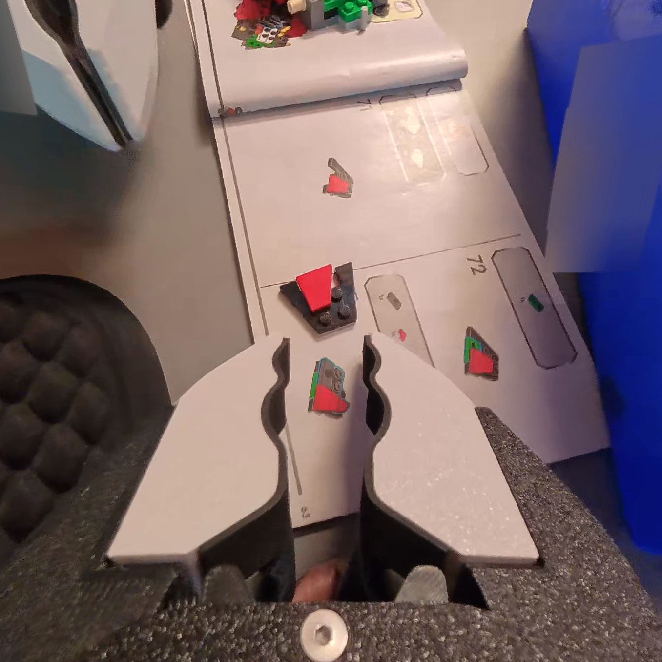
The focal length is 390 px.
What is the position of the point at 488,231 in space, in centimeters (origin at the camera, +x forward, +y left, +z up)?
(17.8, -7.0, 4.3)

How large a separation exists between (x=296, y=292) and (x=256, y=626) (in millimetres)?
127

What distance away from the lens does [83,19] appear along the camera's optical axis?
11.5cm

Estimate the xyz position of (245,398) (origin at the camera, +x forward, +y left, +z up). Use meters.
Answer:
(0.095, 0.021, -0.017)

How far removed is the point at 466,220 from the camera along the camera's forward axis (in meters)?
0.180

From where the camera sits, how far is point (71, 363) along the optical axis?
132mm

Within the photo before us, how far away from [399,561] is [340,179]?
0.164 metres

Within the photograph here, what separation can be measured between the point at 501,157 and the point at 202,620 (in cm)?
21.4

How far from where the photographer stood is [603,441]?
5.56 inches

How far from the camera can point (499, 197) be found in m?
0.186

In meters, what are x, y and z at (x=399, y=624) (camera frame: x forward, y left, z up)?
(0.048, -0.009, -0.038)

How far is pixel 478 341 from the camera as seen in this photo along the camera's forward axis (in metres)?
0.157

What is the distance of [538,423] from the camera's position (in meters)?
0.144

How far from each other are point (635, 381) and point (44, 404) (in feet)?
0.629

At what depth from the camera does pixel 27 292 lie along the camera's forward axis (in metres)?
0.146

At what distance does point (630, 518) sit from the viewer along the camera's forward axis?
0.125 metres
